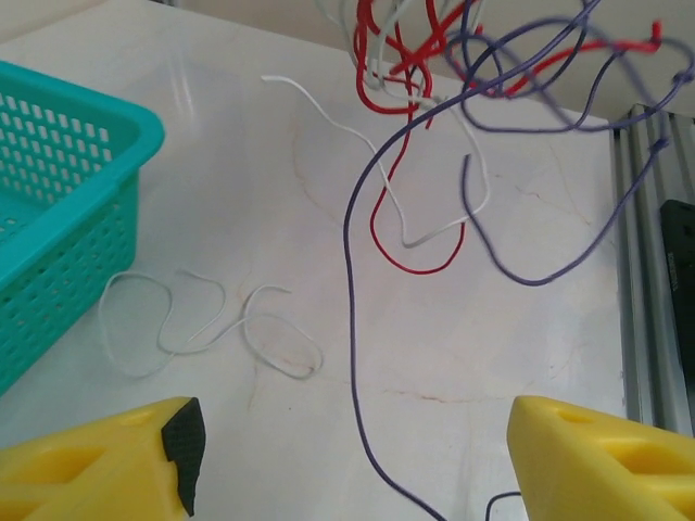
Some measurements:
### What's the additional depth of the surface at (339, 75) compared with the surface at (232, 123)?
About 8.8 centimetres.

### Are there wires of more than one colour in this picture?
Yes, several colours.

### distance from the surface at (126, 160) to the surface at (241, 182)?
About 15.7 centimetres.

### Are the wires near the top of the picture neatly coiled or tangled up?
They are tangled together in a loose, messy bunch.

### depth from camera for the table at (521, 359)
About 28.4 centimetres.

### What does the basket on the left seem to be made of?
It seems to be made of teal plastic.

